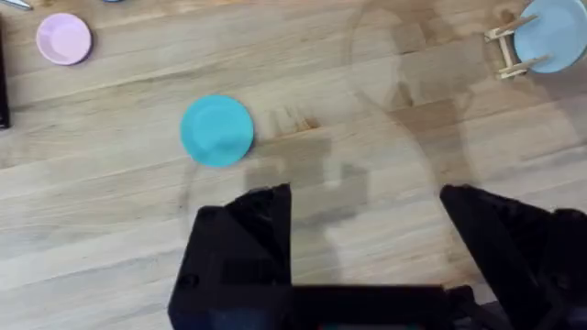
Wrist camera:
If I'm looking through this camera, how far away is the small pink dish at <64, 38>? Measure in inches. 20.5
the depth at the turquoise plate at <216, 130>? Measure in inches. 21.2
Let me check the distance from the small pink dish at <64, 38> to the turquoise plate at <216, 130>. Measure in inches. 10.8
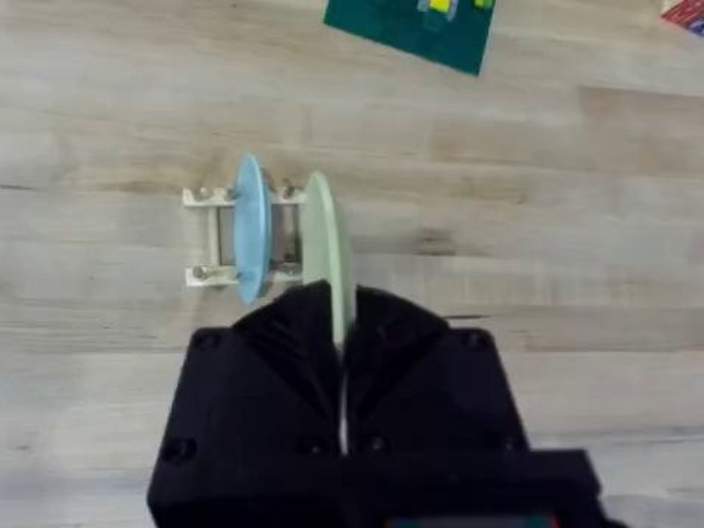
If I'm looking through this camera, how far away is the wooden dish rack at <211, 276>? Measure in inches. 17.7
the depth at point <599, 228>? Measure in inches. 21.8
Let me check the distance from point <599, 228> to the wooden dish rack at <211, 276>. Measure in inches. 15.2
